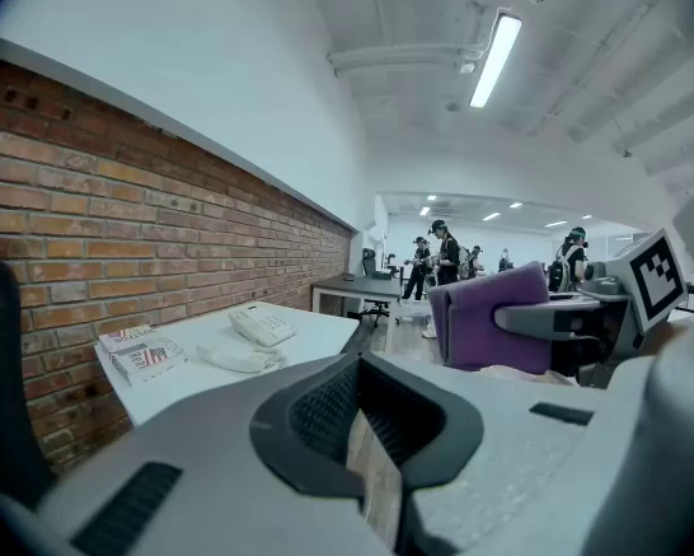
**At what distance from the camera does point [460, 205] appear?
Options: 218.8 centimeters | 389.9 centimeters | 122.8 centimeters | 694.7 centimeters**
389.9 centimeters

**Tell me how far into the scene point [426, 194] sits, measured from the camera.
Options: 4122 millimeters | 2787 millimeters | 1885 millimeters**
2787 millimeters

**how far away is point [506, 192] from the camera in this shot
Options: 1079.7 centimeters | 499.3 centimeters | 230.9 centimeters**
230.9 centimeters

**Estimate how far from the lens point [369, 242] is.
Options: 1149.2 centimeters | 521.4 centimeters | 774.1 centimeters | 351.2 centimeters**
351.2 centimeters

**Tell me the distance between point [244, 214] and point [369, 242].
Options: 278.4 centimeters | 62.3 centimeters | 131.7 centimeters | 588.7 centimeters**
278.4 centimeters

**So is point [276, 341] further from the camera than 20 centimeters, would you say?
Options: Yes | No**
Yes

